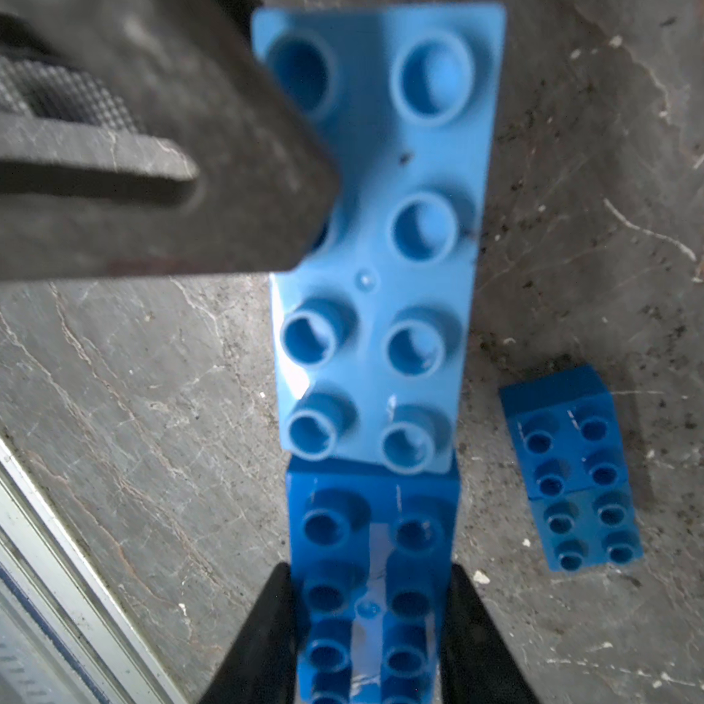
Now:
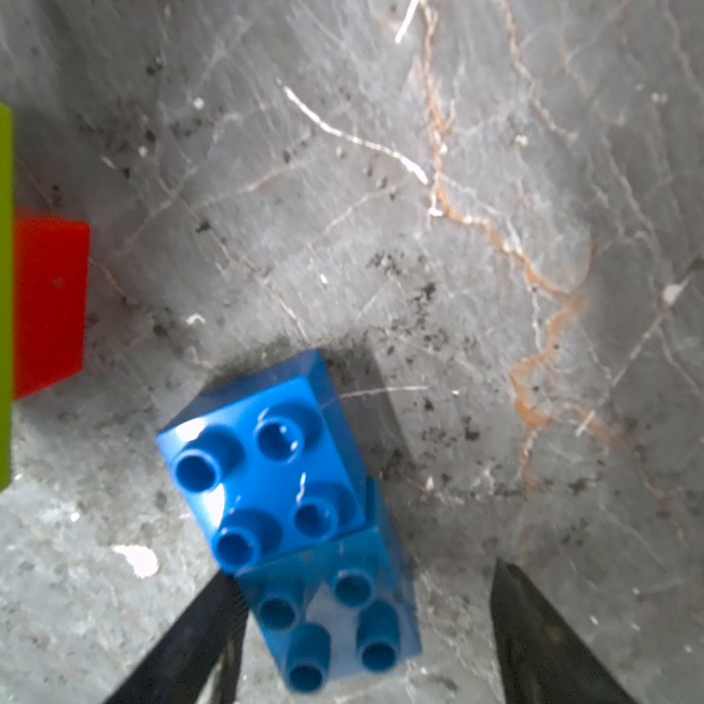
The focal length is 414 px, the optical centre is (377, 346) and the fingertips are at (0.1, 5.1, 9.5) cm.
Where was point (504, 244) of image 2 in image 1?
out of view
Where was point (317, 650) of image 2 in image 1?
[578, 547]
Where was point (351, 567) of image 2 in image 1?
[614, 503]
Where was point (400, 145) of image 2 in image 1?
[680, 236]
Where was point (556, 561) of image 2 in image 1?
out of view
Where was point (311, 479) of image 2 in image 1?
[607, 452]
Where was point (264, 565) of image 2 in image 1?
[563, 496]
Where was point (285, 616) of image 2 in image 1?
[565, 526]
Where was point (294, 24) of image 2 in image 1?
[620, 158]
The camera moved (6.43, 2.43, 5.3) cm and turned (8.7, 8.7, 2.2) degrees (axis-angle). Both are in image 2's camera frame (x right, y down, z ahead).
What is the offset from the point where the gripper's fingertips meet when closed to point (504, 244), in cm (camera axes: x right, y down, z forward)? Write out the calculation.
Match in image 1: out of view, so can't triangulate
Depth ≈ 8.8 cm
Right of the camera = (x - centre x) · depth / focal length = (504 - 377) · 8.8 / 414 = 2.7 cm
Down from the camera = (y - centre y) · depth / focal length = (244 - 346) · 8.8 / 414 = -2.2 cm
Offset = (right, down, depth) - fingertips = (2.7, -2.2, 8.8) - (0.1, 5.1, 9.5) = (2.6, -7.3, -0.7) cm
Would the fingertips close on that exact spot? no
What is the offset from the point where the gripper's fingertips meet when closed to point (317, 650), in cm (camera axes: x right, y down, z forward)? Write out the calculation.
Match in image 1: (578, 547)
Lens distortion: small
With the camera's turn undone = (578, 547) rotated by (-8.7, -8.7, -2.2) degrees = (527, 608)
Parallax in x = 527 - 317 = 210 px
Pixels from centre = 527 - 377 = 150 px
Depth = (focal length · move right - pixels from centre · move ahead) / parallax = (414 · 6.43 - 150 · 5.3) / 210 = (2662.02 - 795) / 210 = 1867.02 / 210 = 8.9 cm
Right of the camera ≈ -1.3 cm
Down from the camera ≈ 6.1 cm
Offset = (right, down, depth) - fingertips = (-1.3, 6.1, 8.9) - (0.1, 5.1, 9.5) = (-1.4, 1.0, -0.6) cm
Would the fingertips close on that exact spot? yes
